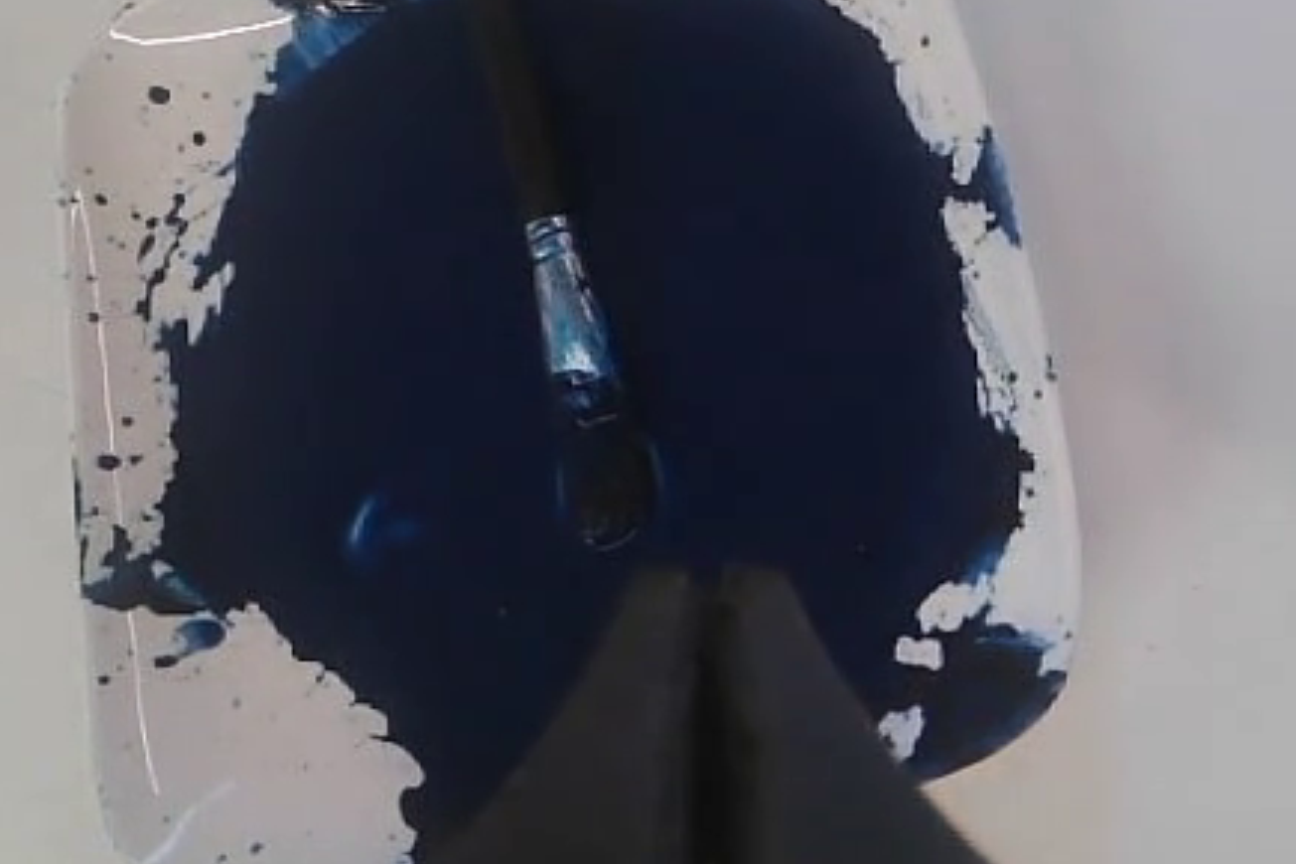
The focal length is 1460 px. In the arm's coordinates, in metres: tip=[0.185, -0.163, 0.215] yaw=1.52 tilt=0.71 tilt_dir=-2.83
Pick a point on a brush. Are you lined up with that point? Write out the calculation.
Brush: pixel (606, 463)
Spot straight below the gripper: (968, 717)
Gap right in the picture ≈ -0.079 m
Gap up in the picture ≈ 0.056 m
Picture right, in the arm's axes = (cos(yaw), sin(yaw)) = (cos(1.52), sin(1.52)) = (0.051, 0.999)
Picture up, in the arm's axes = (-sin(yaw), cos(yaw)) = (-0.999, 0.051)
Move = gap right × picture right + gap up × picture up = -0.079 × (0.051, 0.999) + 0.056 × (-0.999, 0.051) = (-0.060, -0.076) m
New position = tip + move = (0.185, -0.163) + (-0.060, -0.076) = (0.125, -0.239) m
Length of the move = √((-0.060)² + (-0.076)²) = 0.097 m
Lined up (within 0.02 m)? 0.097 ≥ 0.02, so no
